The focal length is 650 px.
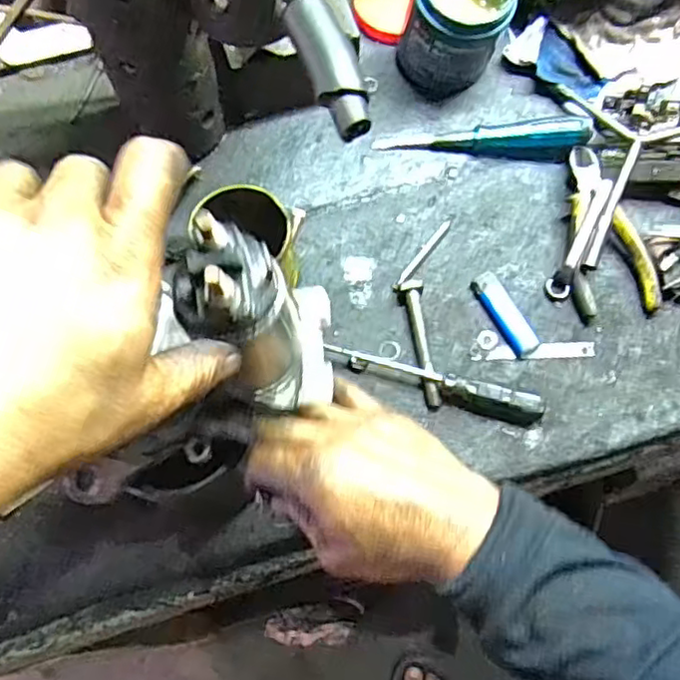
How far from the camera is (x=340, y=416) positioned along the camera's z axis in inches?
15.23

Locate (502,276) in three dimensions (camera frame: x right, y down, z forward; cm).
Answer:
(14.4, -5.6, 57.8)

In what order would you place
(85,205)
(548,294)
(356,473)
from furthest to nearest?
(548,294) > (356,473) > (85,205)

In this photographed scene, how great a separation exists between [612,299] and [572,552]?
12.19 inches

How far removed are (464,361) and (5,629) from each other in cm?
41.6

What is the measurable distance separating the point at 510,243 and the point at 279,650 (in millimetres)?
898

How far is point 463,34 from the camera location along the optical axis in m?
0.563

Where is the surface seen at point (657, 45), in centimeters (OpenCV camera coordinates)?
(30.0, -27.8, 61.6)

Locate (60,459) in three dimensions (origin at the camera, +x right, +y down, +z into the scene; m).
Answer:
(-0.091, 0.039, 0.212)

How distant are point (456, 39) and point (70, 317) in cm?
47.2

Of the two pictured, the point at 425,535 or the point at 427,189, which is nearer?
the point at 425,535

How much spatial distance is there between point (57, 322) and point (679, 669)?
0.292 m

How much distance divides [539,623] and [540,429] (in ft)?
0.811

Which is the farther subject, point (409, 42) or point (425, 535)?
point (409, 42)

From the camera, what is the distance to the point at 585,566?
1.034 ft

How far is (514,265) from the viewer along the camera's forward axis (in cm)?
57.9

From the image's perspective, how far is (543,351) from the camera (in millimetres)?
558

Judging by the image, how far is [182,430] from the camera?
41.9 centimetres

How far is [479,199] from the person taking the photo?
598 mm

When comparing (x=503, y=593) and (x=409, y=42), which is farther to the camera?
(x=409, y=42)

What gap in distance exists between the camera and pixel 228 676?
44.61 inches

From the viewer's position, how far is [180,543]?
1.683ft

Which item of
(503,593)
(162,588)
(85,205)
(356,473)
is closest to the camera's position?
(85,205)
